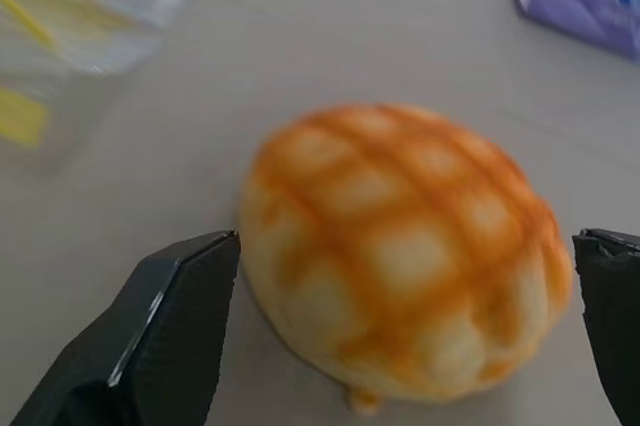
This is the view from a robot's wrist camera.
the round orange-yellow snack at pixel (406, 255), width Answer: About 7.9 cm, judging by the image.
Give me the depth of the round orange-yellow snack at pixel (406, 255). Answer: 11.3 cm.
